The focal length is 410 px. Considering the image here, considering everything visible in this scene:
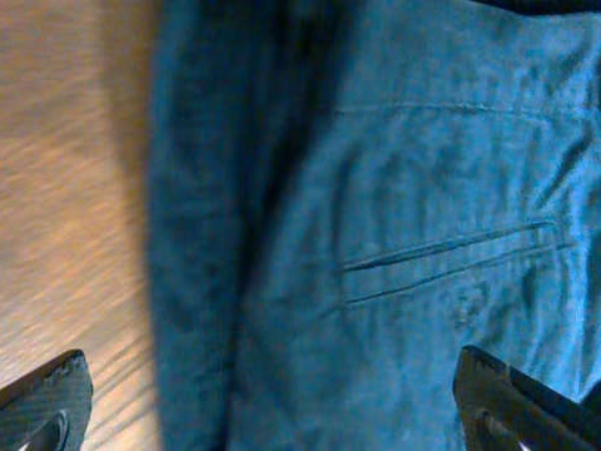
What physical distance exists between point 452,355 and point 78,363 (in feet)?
0.762

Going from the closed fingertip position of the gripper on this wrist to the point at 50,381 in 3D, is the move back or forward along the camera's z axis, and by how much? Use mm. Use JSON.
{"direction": "back", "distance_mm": 19}

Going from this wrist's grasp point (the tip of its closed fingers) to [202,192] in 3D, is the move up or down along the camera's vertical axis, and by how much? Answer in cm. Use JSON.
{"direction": "up", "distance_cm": 4.6}

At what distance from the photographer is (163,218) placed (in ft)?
0.476

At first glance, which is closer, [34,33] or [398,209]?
[34,33]

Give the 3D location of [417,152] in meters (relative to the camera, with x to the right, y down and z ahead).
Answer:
(0.059, -0.037, 0.212)

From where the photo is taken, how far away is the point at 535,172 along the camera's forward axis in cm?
27.7

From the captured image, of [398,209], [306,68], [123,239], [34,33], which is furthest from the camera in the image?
[398,209]

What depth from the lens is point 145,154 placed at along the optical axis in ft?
0.451

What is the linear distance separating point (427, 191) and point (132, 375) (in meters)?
0.168

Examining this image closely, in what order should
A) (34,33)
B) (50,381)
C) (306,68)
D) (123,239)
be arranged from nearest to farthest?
(50,381), (34,33), (123,239), (306,68)

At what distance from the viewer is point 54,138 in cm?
12.1

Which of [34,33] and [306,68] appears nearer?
[34,33]

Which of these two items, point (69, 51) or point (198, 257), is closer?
point (69, 51)

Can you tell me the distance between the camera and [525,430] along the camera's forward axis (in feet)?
0.236

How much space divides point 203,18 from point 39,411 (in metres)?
0.126

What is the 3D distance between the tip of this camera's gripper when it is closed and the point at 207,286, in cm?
7.3

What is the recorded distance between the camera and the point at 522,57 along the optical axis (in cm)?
24.3

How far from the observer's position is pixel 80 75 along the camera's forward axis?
12.2 cm

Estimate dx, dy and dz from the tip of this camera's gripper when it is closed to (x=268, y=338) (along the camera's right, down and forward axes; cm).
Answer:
(-0.8, 1.7, 8.6)

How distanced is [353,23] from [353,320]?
0.453 feet

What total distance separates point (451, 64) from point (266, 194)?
4.84 inches

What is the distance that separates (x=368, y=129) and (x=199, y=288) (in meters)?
0.104

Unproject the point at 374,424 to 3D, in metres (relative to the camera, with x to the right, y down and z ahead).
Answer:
(0.041, 0.111, 0.229)

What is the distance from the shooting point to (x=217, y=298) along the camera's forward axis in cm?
16.4

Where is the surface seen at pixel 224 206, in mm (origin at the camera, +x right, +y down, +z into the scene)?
(-30, -8, 157)

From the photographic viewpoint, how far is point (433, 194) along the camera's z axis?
225 millimetres
